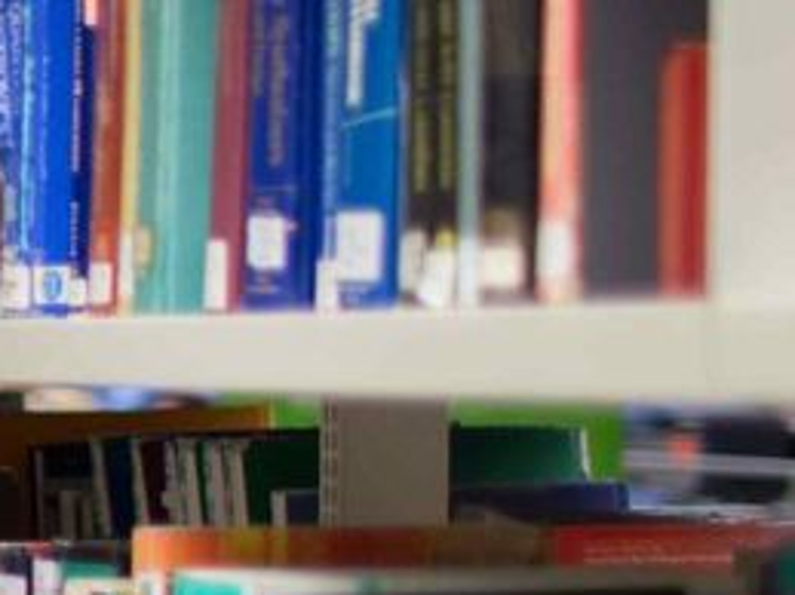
The shelf upright post at pixel (385, 464) is roughly 7 cm across.
Measured from the camera, the shelf upright post at pixel (385, 464) is 255 cm away.
